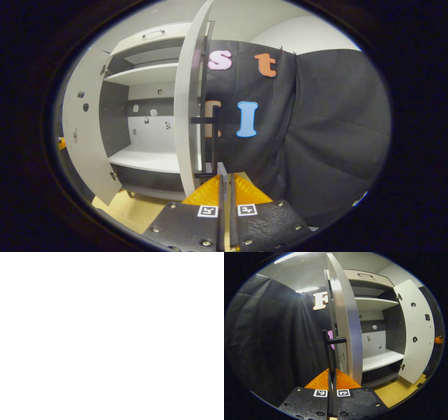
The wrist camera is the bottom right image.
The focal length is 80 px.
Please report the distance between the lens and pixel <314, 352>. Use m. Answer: Approximately 0.751 meters.
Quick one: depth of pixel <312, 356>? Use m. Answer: Approximately 0.744 meters.
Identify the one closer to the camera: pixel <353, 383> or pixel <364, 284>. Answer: Pixel <353, 383>.
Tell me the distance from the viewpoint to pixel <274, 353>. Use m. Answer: Approximately 0.442 meters.
